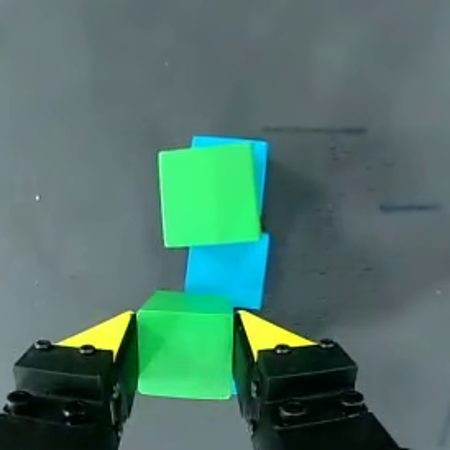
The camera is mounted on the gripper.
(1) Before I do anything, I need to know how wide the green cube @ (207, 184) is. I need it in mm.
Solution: 28
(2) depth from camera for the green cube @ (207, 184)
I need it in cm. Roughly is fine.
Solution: 10
